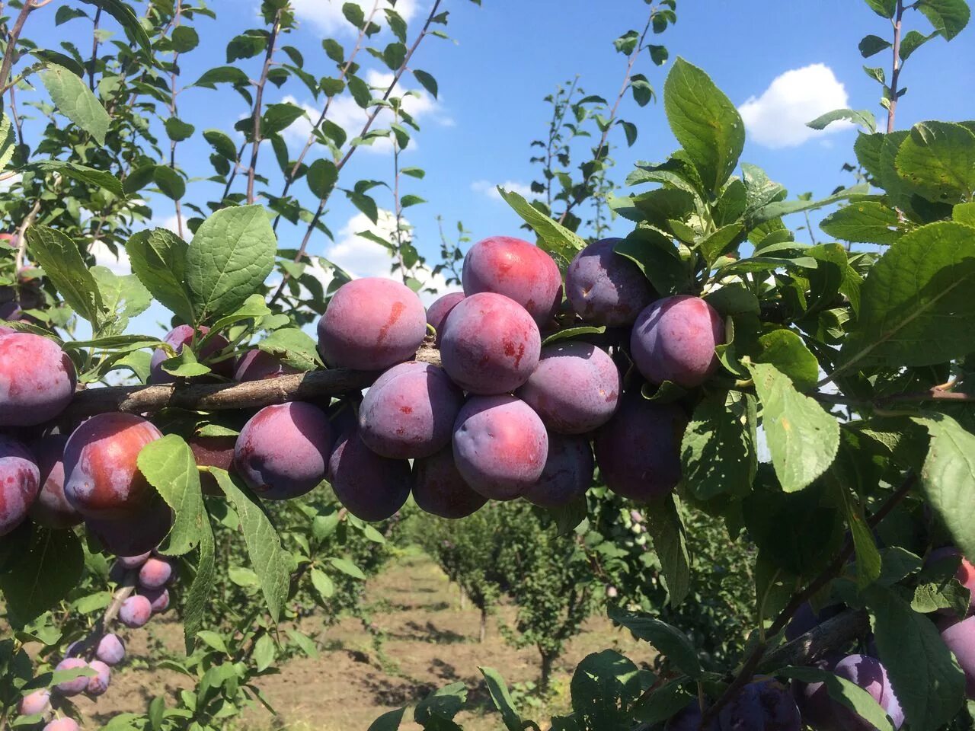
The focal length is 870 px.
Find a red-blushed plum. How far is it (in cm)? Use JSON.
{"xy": [108, 466], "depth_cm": 36.0}
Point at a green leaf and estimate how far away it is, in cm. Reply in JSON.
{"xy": [260, 543], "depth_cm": 35.4}
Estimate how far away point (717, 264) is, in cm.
35.0
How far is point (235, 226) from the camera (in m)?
0.393
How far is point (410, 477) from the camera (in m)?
0.388
